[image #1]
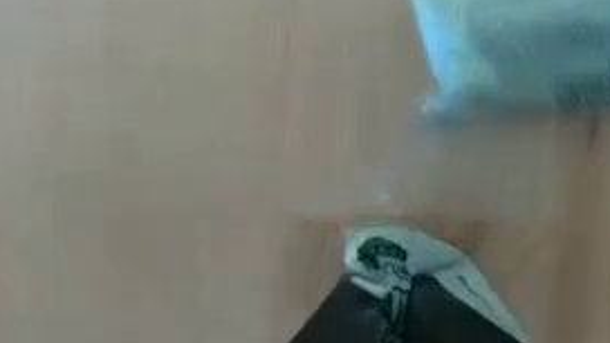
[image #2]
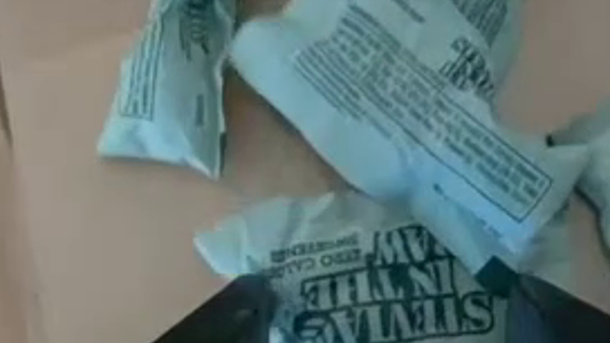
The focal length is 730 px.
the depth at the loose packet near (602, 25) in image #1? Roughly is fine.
That's 4 in.
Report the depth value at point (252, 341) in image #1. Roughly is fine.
About 5 in from the camera.
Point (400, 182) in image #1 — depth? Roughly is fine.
It's about 5 in away.
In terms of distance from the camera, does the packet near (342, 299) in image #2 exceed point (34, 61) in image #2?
no
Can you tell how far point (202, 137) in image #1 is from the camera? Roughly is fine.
5 in from the camera.
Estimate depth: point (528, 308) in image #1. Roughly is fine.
The depth is 5 in.
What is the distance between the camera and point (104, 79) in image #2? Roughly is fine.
About 5 in from the camera.
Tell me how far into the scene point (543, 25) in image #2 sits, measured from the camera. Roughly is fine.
5 in or so.
